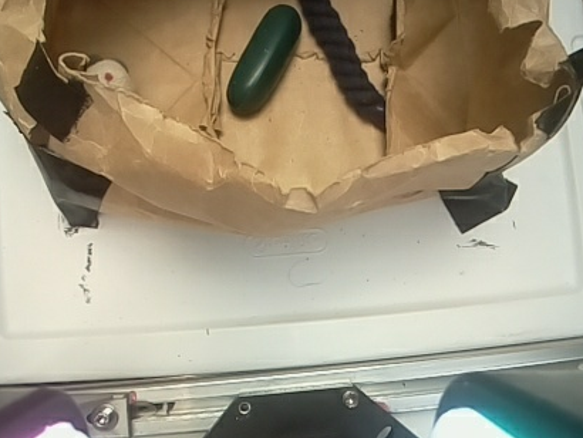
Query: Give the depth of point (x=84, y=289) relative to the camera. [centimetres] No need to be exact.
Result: 27 cm
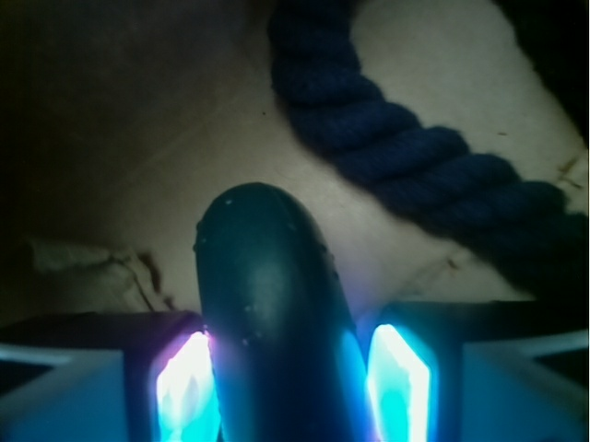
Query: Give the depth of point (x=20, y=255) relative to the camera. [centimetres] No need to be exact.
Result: 7 cm
